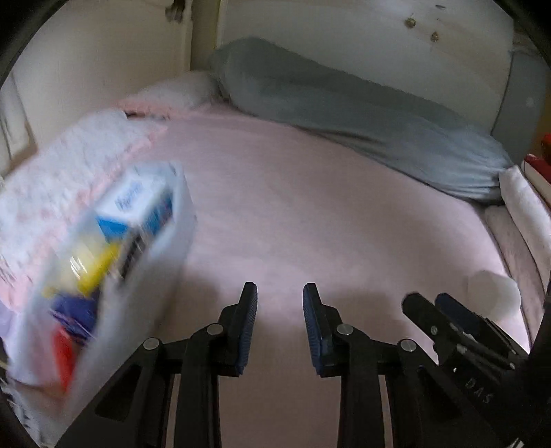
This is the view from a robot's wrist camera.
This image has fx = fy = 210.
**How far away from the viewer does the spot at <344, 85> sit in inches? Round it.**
21

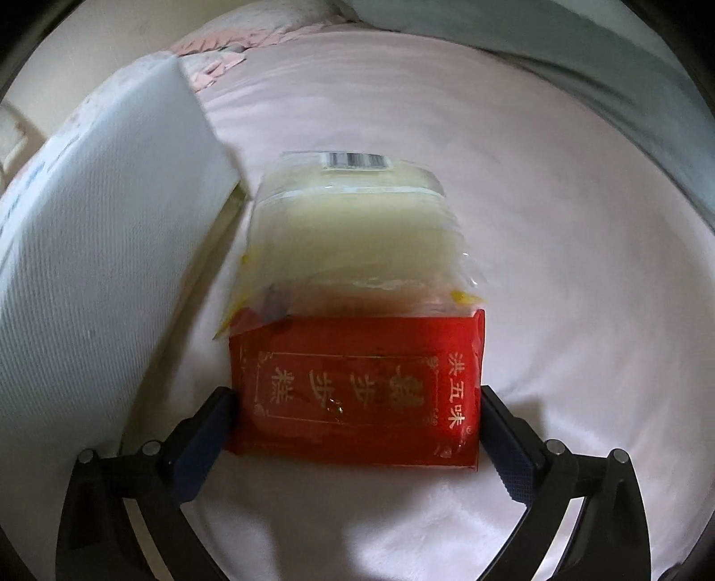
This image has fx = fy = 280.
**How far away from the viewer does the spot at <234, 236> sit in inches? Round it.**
7

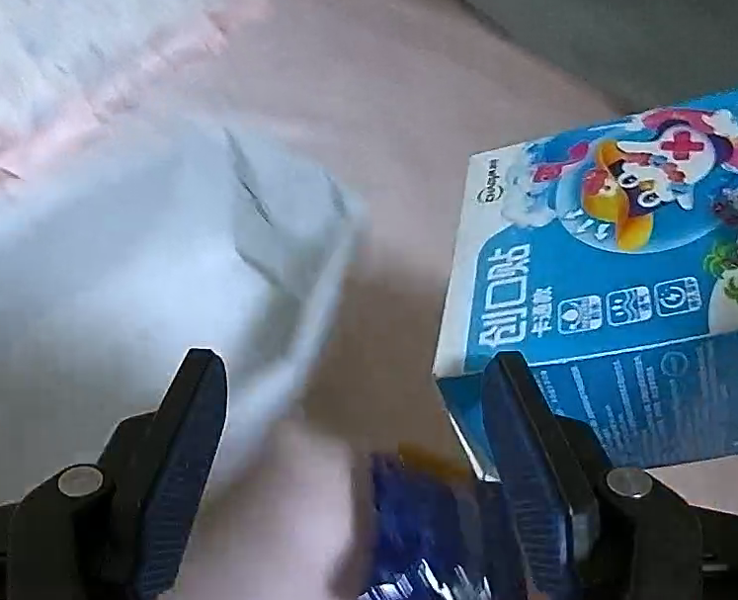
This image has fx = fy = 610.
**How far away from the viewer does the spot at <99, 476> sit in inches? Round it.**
3

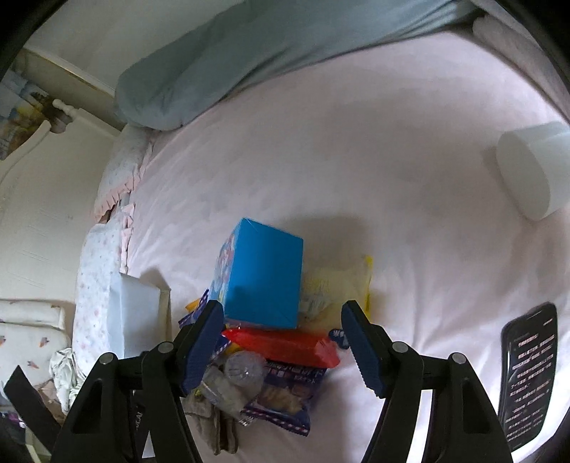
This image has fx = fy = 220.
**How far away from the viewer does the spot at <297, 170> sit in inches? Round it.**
12

